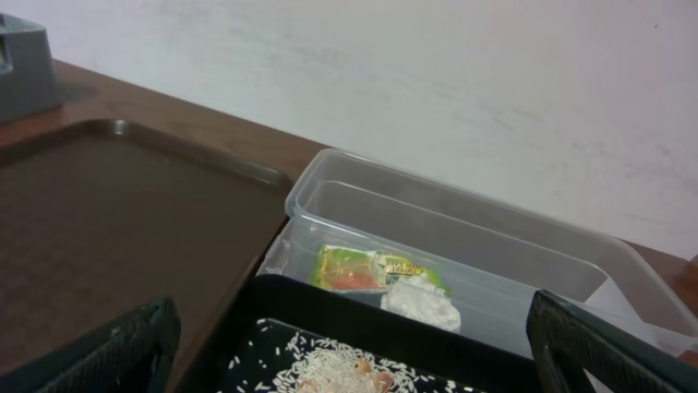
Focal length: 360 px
Looking at pixel (274, 22) and pixel (359, 324), what sits nearer the lens is pixel (359, 324).
The distance between the camera and pixel (98, 308) comes out to 255 millimeters.
The distance of pixel (494, 204) from pixel (274, 22) is about 428 millimeters.
In this image, the depth of pixel (494, 204) is roughly 358 millimeters.
Pixel (82, 254) is at a depth of 291 millimeters.
Judging by eye, pixel (251, 21) is 555 millimeters from the camera.
The camera is separated from pixel (195, 94) by 626 millimeters.
The estimated distance from pixel (82, 254) to pixel (359, 324) is 235 millimeters.
